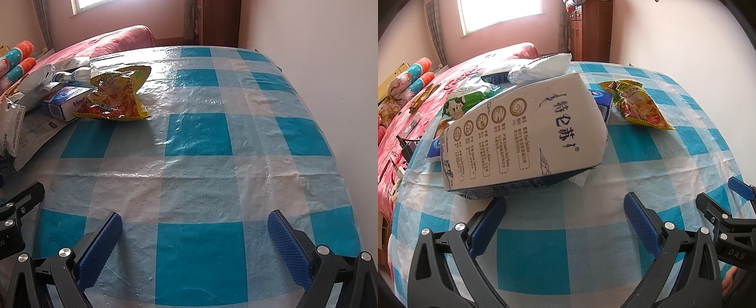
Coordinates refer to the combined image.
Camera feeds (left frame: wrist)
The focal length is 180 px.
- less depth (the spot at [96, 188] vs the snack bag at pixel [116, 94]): spot at [96, 188]
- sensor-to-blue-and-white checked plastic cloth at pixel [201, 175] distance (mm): 134
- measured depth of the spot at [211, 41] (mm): 1292
